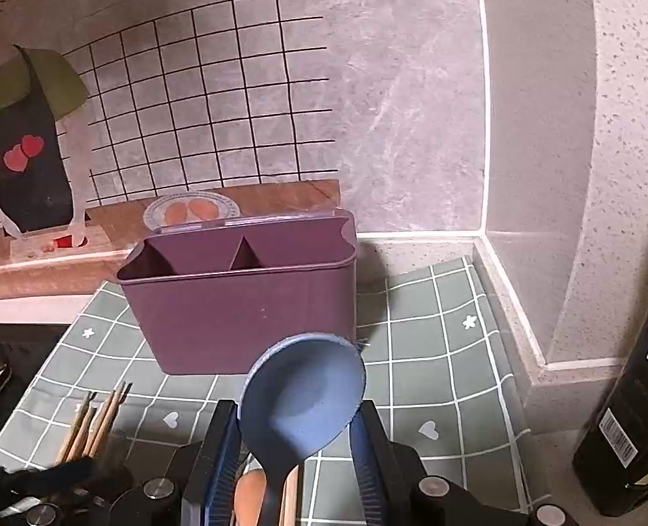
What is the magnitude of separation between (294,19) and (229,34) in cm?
6.1

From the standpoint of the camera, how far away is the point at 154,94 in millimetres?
360

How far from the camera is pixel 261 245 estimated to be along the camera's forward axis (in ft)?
1.151

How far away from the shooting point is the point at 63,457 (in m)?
0.244

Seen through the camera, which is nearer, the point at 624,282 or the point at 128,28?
the point at 624,282

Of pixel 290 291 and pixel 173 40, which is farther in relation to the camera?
pixel 173 40

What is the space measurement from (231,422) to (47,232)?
0.502m

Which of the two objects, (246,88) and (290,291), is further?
(246,88)

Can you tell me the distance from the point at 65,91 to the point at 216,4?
0.656ft

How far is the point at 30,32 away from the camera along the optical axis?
1.037 ft

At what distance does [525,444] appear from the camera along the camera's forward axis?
0.217m

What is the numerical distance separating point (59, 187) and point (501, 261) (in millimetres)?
505

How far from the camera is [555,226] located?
22.6 centimetres

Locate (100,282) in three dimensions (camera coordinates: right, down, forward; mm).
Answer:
(-291, 19, 466)

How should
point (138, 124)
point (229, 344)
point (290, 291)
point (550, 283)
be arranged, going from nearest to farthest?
point (550, 283), point (290, 291), point (229, 344), point (138, 124)

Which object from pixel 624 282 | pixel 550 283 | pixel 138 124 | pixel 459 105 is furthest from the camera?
pixel 138 124

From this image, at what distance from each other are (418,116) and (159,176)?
27.4 cm

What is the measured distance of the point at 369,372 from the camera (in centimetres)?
32.1

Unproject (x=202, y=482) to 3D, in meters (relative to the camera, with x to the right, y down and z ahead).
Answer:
(-0.026, 0.047, 0.074)

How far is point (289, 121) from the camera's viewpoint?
36.8cm

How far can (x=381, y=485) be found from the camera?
0.078 meters

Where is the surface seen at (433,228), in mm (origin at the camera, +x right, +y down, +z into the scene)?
(114, -38, 408)

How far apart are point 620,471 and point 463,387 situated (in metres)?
0.141
